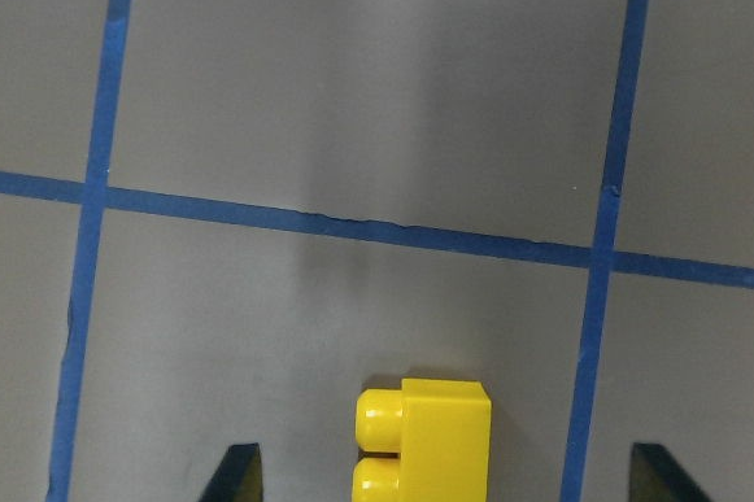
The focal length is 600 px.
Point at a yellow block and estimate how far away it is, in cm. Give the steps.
Location: (430, 488)
Edges: (365, 458), (487, 464)
Size in pixels = sqrt((487 - 365)^2 + (464 - 458)^2) = 122 px
Real size: about 5.6 cm
Depth = focal length * real size / size in pixels = 600 * 5.6 / 122 = 27.5 cm
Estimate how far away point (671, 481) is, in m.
0.124
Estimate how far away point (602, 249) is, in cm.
28.5
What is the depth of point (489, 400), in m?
0.259
